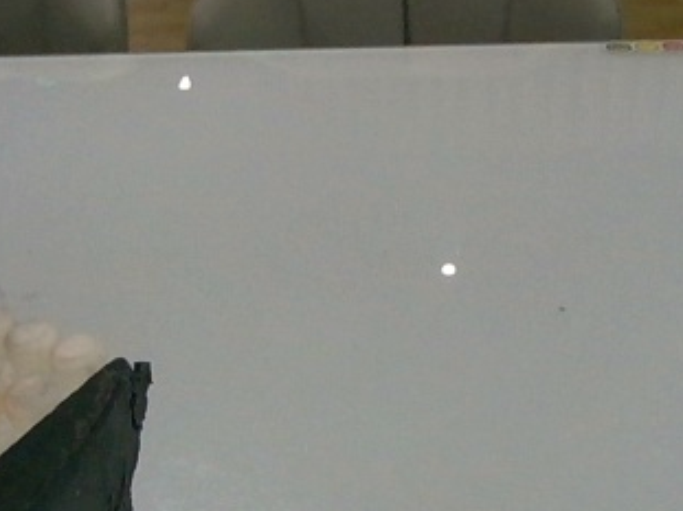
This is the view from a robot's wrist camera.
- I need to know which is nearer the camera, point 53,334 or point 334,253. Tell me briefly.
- Closer: point 53,334
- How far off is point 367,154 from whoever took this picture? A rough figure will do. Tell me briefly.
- Around 0.70 metres.
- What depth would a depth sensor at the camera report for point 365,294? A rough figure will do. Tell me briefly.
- That's 0.55 metres.
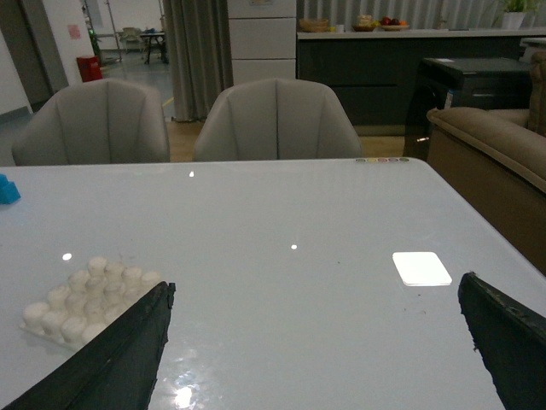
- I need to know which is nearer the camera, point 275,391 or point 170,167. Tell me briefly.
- Closer: point 275,391
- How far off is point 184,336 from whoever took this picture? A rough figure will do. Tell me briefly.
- Around 0.41 metres.
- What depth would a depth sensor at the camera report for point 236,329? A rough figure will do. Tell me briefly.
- That's 0.42 metres.
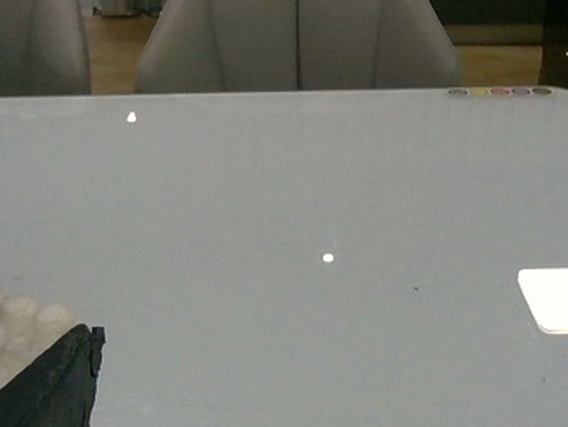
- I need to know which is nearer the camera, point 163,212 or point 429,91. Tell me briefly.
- Closer: point 163,212
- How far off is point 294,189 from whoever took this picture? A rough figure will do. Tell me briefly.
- Around 0.67 metres.
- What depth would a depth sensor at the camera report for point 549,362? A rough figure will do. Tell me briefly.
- That's 0.46 metres.
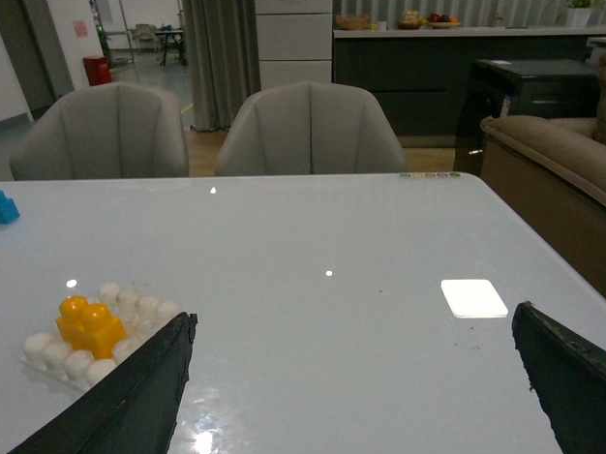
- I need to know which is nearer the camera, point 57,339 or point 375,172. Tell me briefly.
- Closer: point 57,339
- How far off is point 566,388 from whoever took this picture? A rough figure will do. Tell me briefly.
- Around 0.08 metres.
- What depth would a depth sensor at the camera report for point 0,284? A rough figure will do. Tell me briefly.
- That's 0.55 metres.
